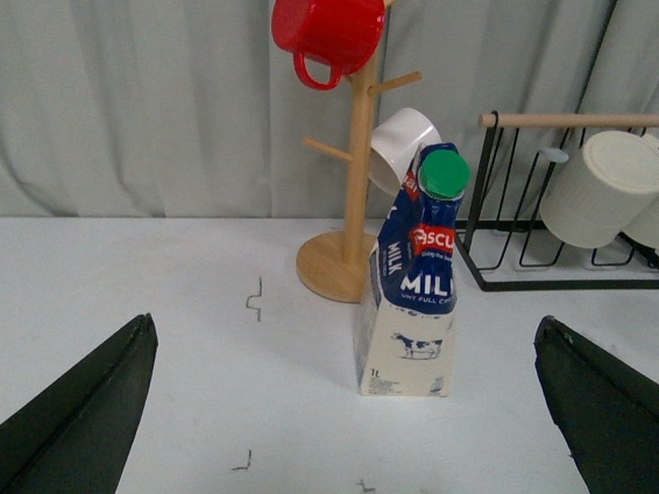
Would a gripper starting at the right edge of the image have less or more risk of hitting the round green cap at 446,173 than one at the left edge?

More

Would a gripper entering from the right border of the photo reach the round green cap at 446,173 sooner than one entering from the left border?

Yes

Which of the cup or the round green cap at 446,173 would a compact lightbox more easily hold for photographing?

The round green cap

If the cup and the round green cap at 446,173 were each laid flat in a case, which would need the shorter case, the round green cap at 446,173 or the cup?

The round green cap

With y measured upward from the image's bottom edge, which of the wooden mug tree or the round green cap at 446,173 comes first when sorting by y ascending?

The wooden mug tree

